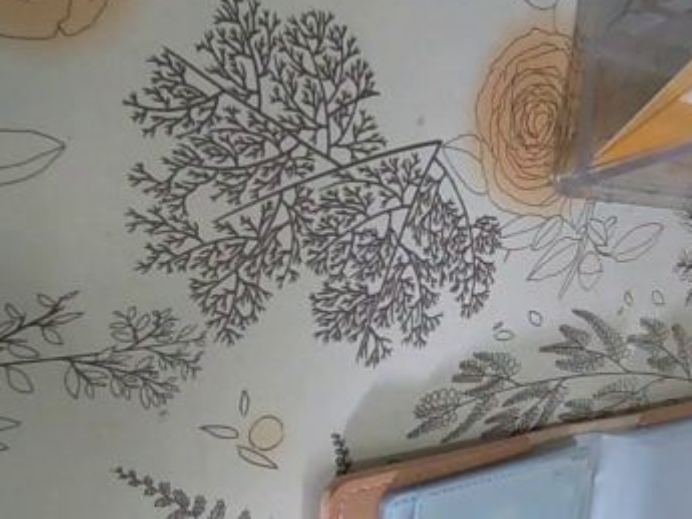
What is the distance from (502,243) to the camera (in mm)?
176

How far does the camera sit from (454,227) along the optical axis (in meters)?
0.168

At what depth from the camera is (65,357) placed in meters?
0.132

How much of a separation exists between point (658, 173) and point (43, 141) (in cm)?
12.0

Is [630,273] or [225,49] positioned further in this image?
[630,273]

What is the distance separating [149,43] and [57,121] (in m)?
0.019

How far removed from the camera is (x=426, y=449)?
0.176 m

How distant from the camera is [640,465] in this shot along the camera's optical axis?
20.4 cm

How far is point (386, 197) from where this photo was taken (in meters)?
0.158

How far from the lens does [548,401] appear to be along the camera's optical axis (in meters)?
0.195

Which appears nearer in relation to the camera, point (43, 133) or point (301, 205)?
point (43, 133)

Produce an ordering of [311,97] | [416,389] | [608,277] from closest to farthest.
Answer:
[311,97], [416,389], [608,277]

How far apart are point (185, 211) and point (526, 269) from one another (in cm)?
8.3

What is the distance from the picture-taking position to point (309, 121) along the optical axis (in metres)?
0.146

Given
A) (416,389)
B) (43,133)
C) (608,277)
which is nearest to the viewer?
(43,133)

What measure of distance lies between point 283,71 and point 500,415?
0.097 meters

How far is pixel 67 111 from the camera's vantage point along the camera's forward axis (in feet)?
0.412

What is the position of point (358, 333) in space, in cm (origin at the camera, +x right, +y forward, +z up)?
(0.3, 16.0, -1.5)

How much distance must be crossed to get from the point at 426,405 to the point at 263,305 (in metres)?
0.048

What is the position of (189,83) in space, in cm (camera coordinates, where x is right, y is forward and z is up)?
(-2.5, 13.4, 2.8)

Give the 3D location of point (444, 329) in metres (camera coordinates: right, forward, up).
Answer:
(0.022, 0.172, -0.016)
